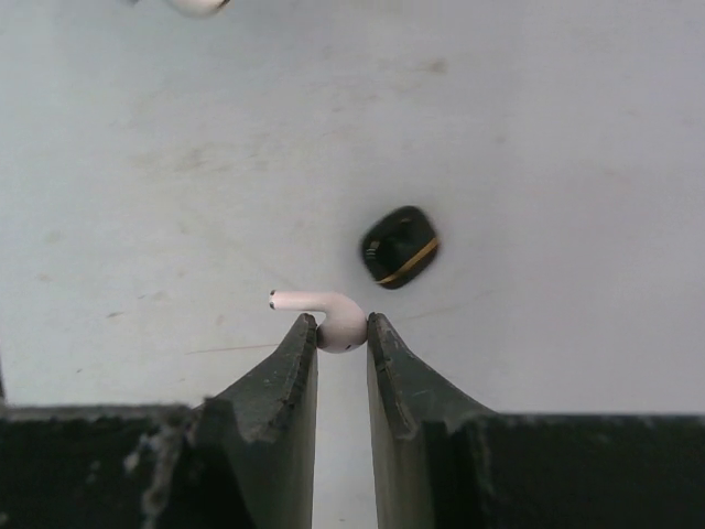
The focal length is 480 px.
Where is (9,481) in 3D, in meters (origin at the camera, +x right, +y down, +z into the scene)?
(-0.023, 0.015, 0.031)

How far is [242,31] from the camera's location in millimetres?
264

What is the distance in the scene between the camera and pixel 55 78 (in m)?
0.233

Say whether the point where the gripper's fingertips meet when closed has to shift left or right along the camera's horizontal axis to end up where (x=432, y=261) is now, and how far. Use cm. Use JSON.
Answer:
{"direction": "right", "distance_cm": 5.6}

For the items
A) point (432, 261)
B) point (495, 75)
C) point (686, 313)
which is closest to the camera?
point (432, 261)

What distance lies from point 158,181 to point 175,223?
2.5cm

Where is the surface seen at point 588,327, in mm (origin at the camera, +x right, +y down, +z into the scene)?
(203, 55, 410)

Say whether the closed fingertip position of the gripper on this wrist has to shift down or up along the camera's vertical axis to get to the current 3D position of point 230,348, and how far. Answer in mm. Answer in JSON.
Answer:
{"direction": "down", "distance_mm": 34}

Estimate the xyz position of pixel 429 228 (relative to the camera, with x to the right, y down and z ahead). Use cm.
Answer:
(4.9, -2.3, 30.8)

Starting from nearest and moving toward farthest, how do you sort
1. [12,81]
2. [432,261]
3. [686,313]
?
[12,81]
[432,261]
[686,313]

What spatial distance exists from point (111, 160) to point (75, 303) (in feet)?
0.261

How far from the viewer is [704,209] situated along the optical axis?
17.59 inches

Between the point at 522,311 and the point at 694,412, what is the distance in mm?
270

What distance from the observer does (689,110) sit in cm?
41.8

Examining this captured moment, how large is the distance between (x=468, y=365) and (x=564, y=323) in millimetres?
98

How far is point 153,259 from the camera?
0.264 m

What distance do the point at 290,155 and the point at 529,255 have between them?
203mm

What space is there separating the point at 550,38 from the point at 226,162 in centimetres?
25.4

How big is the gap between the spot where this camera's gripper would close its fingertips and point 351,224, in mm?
165

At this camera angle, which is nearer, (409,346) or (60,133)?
(60,133)

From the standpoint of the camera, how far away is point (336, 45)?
286mm

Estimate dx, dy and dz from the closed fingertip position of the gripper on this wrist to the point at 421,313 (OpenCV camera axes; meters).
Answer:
(0.052, 0.017, 0.191)

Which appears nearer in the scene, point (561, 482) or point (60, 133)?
point (561, 482)

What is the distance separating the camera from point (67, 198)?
0.243 m

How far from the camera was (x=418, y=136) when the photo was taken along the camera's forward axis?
12.50 inches

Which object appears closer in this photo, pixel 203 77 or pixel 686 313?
pixel 203 77

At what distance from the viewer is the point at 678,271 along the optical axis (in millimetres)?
445
